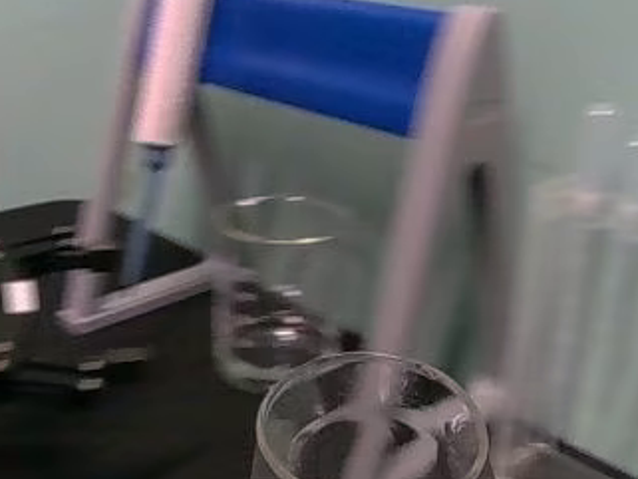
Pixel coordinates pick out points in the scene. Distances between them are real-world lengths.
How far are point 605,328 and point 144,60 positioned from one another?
34.2cm

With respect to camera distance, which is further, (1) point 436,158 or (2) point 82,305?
(2) point 82,305

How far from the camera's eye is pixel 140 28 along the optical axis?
0.524 metres

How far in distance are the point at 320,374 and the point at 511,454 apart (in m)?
0.338

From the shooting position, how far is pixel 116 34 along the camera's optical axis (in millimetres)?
769

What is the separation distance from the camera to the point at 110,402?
1.711 ft

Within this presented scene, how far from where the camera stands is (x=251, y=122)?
66.0 cm

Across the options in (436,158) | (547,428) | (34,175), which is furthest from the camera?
(34,175)

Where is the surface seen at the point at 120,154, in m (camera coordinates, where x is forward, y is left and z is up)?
(0.559, 0.142, 0.061)

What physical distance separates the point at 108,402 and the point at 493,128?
1.001 ft

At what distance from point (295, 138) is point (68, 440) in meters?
0.283

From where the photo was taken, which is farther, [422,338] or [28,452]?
[422,338]

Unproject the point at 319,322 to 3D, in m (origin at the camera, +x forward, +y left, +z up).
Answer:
(0.535, 0.000, -0.056)

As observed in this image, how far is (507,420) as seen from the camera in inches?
17.85

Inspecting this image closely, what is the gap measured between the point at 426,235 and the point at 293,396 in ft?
0.807

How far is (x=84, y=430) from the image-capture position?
49.2 centimetres

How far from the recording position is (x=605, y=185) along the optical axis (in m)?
0.395

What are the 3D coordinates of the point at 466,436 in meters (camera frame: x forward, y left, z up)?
(0.157, -0.029, -0.039)

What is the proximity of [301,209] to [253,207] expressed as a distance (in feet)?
0.113

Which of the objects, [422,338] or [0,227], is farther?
[0,227]

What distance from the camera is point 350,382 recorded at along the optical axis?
16.7cm

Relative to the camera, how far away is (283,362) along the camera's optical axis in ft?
1.744

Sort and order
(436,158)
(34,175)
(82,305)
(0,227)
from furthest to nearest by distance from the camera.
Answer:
(34,175), (0,227), (82,305), (436,158)
